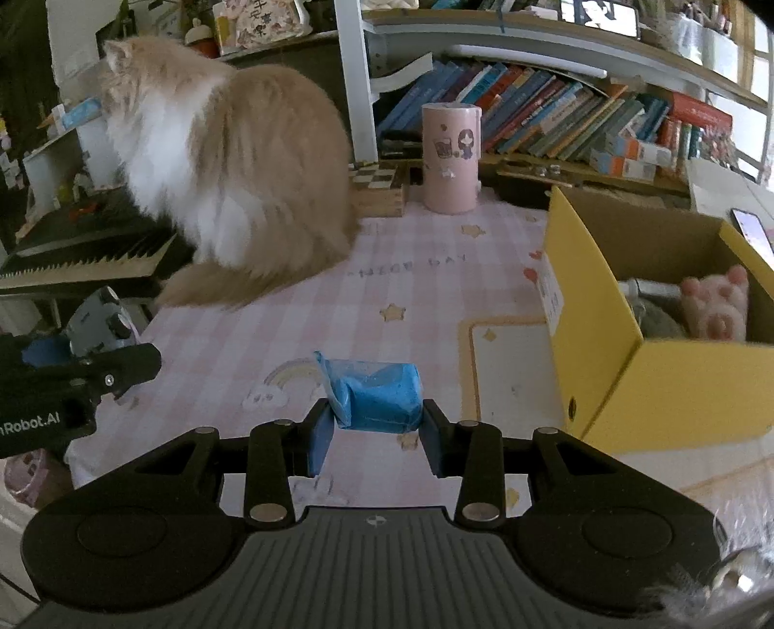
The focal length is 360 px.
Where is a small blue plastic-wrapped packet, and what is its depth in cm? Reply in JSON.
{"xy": [381, 396], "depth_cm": 13.3}
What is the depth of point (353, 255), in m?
0.445
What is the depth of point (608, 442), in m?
0.203
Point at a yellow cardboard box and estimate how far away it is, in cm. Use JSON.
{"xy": [629, 367], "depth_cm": 15.4}
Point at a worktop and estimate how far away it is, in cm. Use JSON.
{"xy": [435, 270], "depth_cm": 40.4}
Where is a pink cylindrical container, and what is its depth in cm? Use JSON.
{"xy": [449, 160], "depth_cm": 46.1}
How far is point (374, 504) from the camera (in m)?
0.214
